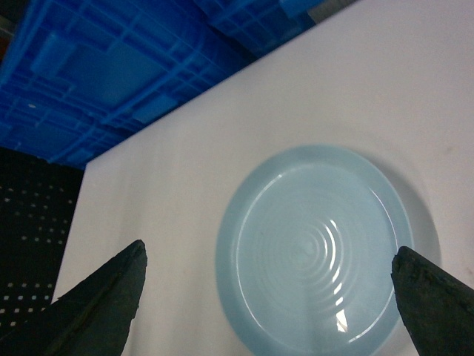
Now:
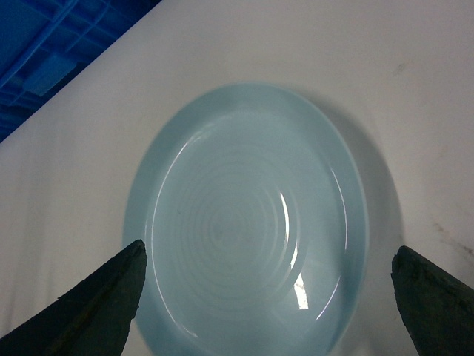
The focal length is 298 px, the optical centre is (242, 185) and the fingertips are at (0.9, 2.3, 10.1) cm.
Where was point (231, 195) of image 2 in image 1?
[305, 225]
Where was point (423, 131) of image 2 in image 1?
[463, 199]
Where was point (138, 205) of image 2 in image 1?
[230, 223]
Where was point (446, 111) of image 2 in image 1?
out of view
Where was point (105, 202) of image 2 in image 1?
[197, 216]
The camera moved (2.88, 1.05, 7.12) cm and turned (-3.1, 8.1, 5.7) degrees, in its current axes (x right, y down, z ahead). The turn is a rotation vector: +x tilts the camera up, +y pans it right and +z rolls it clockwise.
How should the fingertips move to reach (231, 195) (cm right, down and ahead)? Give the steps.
In image 1: (305, 225)
Lens distortion: small
Corrected for the turn = (305, 225) rotated by (3.1, -8.1, -5.7) degrees = (265, 204)
Shift in x = 265 - 231 = 34 px
Pixels from centre = 265 - 242 = 23 px
Depth = (focal length * move right - pixels from centre * move ahead) / shift = (298 * 2.88 - 23 * 7.12) / 34 = (858.24 - 163.76) / 34 = 694.48 / 34 = 20.4 cm
Right of the camera = (x - centre x) * depth / focal length = (231 - 242) * 20.4 / 298 = -0.8 cm
Down from the camera = (y - centre y) * depth / focal length = (195 - 185) * 20.4 / 298 = 0.7 cm
From the fingertips = (right, down, depth) - fingertips = (-0.8, 0.7, 20.4) - (0.9, 2.3, 10.1) = (-1.7, -1.6, 10.3) cm
Would closing now pinch that exact spot? no
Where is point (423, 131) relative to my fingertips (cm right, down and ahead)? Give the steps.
In image 1: (463, 199)
Lens distortion: small
Corrected for the turn = (463, 199) rotated by (3.1, -8.1, -5.7) degrees = (403, 164)
Shift in y = 164 - 131 = 33 px
Pixels from centre = 164 - 185 = -21 px
Depth = (focal length * move down - pixels from centre * move ahead) / shift = (298 * 1.05 - (-21) * 7.12) / 33 = (312.9 - (-149.52)) / 33 = 462.42 / 33 = 14.0 cm
Right of the camera = (x - centre x) * depth / focal length = (423 - 242) * 14.0 / 298 = 8.5 cm
Down from the camera = (y - centre y) * depth / focal length = (131 - 185) * 14.0 / 298 = -2.5 cm
From the fingertips = (right, down, depth) - fingertips = (8.5, -2.5, 14.0) - (0.9, 2.3, 10.1) = (7.6, -4.8, 3.9) cm
Would closing now pinch that exact spot? no
